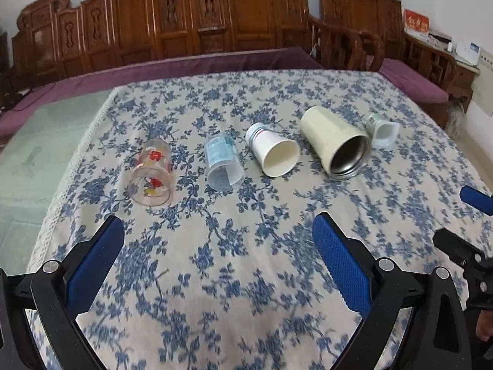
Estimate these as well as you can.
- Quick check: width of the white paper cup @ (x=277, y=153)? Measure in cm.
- I'd say 5.7 centimeters.
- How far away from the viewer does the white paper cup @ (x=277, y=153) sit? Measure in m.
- Estimated at 0.364 meters.
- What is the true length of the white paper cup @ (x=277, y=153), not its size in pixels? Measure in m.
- It comes to about 0.096 meters.
